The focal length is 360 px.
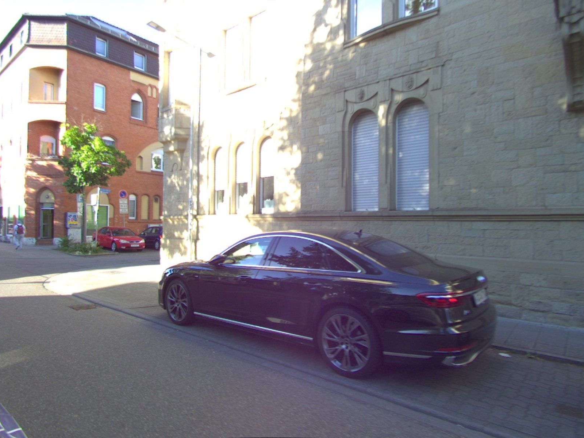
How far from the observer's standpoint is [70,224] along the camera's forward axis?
2358 centimetres

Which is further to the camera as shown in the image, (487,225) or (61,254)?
(61,254)

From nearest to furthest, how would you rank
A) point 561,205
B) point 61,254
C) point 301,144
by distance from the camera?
point 561,205 → point 301,144 → point 61,254

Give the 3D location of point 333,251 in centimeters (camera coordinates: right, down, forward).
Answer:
(46, 35, 410)

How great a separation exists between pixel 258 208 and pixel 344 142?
3.30 metres

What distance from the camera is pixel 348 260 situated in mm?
3924

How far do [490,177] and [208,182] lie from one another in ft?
25.8

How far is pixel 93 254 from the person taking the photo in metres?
19.1

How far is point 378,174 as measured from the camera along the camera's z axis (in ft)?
25.1

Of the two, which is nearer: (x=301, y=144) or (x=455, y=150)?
(x=455, y=150)

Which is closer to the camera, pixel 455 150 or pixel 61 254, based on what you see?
pixel 455 150

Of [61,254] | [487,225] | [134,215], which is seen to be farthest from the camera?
[134,215]

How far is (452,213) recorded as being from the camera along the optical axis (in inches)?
254

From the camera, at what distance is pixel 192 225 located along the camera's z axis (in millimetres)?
11649

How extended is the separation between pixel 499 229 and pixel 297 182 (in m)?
4.52

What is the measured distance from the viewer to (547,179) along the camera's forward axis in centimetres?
574

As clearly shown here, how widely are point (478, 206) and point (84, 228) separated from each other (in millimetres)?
20645

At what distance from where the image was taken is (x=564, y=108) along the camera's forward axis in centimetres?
560

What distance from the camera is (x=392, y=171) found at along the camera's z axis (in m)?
7.21

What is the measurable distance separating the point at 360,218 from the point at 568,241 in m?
3.34

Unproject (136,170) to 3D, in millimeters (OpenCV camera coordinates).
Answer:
(-12127, -3656, 27767)

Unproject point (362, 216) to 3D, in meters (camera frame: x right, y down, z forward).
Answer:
(1.44, -0.04, 7.50)

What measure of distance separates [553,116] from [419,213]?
2.45m
